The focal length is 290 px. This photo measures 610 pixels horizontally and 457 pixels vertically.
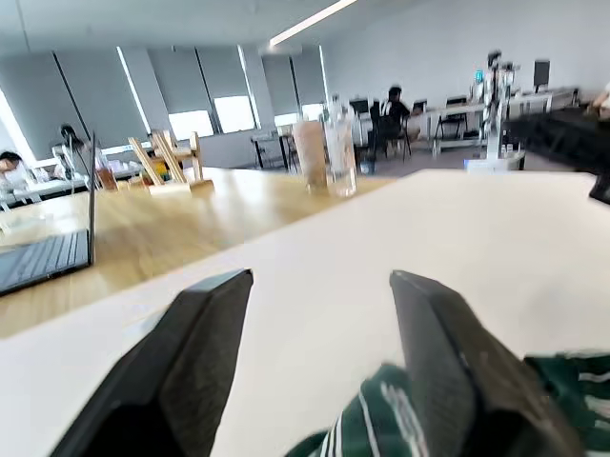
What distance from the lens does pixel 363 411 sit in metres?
0.186

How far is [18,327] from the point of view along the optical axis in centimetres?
39.0

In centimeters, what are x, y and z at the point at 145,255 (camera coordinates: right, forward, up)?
(-32.0, 55.5, -1.5)

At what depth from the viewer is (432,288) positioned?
76 millimetres

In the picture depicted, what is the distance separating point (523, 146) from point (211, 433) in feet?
0.712

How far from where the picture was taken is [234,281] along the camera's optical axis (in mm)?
86

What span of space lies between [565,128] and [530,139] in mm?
19

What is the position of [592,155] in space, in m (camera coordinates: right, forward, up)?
(0.151, 0.154, 0.050)

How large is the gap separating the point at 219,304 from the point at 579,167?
0.203 metres

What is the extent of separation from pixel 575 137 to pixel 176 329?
208 mm

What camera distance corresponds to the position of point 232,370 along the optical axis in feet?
0.267

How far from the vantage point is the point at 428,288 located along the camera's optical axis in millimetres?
76

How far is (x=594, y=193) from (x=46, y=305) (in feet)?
2.071

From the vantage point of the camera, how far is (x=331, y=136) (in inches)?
26.92

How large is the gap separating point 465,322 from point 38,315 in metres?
0.548

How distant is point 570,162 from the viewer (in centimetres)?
16.2

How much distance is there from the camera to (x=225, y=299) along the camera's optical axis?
7.8 centimetres

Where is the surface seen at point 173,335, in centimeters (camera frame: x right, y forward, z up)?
(-2.9, 6.1, -1.9)
